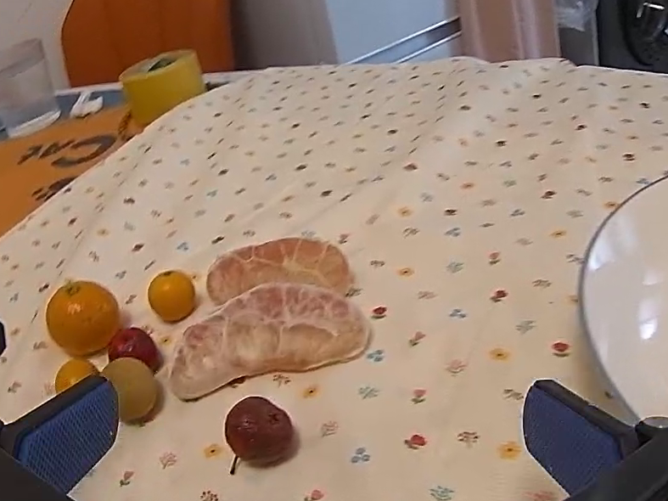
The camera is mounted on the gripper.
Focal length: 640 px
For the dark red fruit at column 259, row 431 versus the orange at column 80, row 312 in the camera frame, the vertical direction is down.
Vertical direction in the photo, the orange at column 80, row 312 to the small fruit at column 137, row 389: down.
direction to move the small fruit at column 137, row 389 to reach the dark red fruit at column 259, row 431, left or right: right
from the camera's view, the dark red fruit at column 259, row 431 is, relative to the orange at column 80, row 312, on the right.
